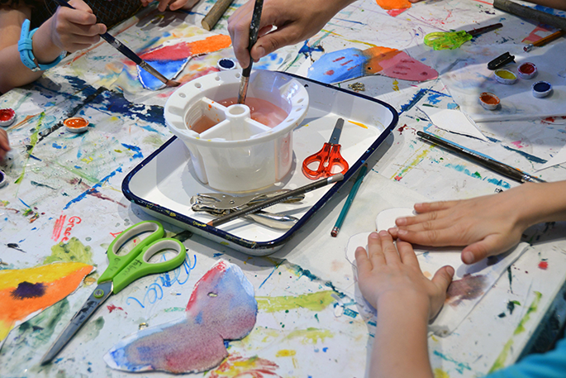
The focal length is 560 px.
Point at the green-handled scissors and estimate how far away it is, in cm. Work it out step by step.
Pixel: (124, 272)
Edges: (41, 363), (164, 231)
Size in the image = sqrt((164 - 41)^2 + (363 - 231)^2) = 180 px
Actual size ≈ 19.4 cm
Distance from the camera = focal length * actual size / size in the image = 560 * 19.4 / 180 = 60.4 cm
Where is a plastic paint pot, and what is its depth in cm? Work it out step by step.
Pixel: (236, 129)
Edges: (165, 122), (291, 132)
Size in the image = sqrt((291 - 165)^2 + (132 - 122)^2) = 126 px
Actual size ≈ 15.0 cm
Distance from the camera = focal length * actual size / size in the image = 560 * 15.0 / 126 = 66.7 cm
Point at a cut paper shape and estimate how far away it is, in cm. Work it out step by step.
Pixel: (432, 262)
Edges: (346, 247), (490, 287)
Size in the image = sqrt((490 - 346)^2 + (287 - 247)^2) = 149 px
Actual size ≈ 15.4 cm
Distance from the camera = focal length * actual size / size in the image = 560 * 15.4 / 149 = 57.9 cm
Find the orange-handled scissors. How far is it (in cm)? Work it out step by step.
Pixel: (327, 157)
Edges: (313, 179), (343, 119)
Size in the image = sqrt((343 - 313)^2 + (179 - 119)^2) = 67 px
Actual size ≈ 8.5 cm
Distance from the camera = focal length * actual size / size in the image = 560 * 8.5 / 67 = 71.0 cm
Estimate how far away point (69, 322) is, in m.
0.56
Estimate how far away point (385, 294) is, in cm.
54.7
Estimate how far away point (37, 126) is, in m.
0.80
